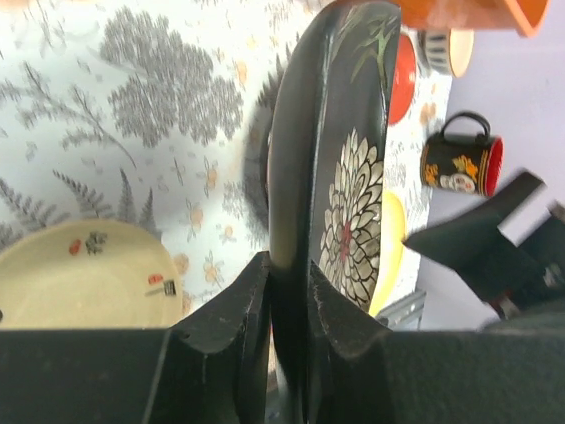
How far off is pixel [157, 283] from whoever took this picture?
30.4 centimetres
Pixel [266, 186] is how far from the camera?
38.9 centimetres
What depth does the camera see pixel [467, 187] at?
66.1 centimetres
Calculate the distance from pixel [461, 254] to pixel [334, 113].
21.1 centimetres
